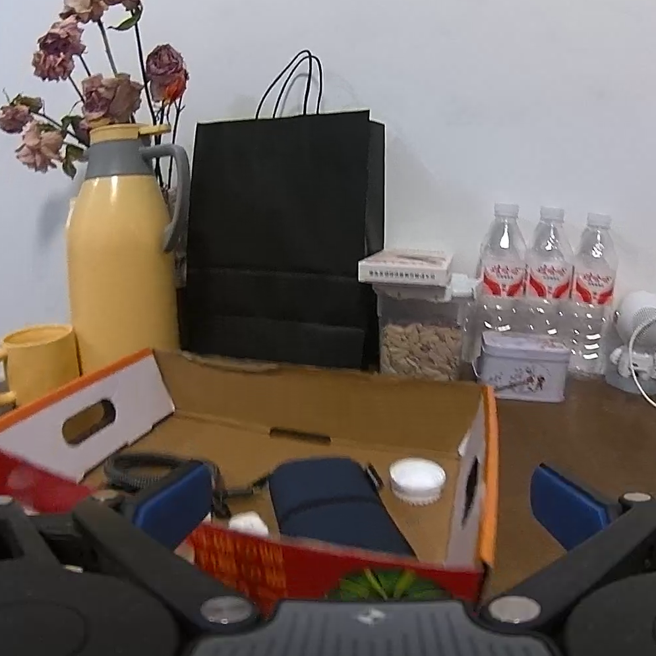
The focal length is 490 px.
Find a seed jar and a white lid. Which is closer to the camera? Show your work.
Seed jar: pixel (418, 329), depth ≈ 56.7 cm
White lid: pixel (417, 478), depth ≈ 35.0 cm
Comparison: 35.0 < 56.7
Closer: white lid
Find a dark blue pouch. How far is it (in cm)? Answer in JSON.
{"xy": [332, 504], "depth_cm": 28.9}
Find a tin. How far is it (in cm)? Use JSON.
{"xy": [523, 376], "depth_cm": 54.8}
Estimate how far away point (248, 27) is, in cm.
62.5
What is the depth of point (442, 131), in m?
0.619
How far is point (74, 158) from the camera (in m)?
0.563
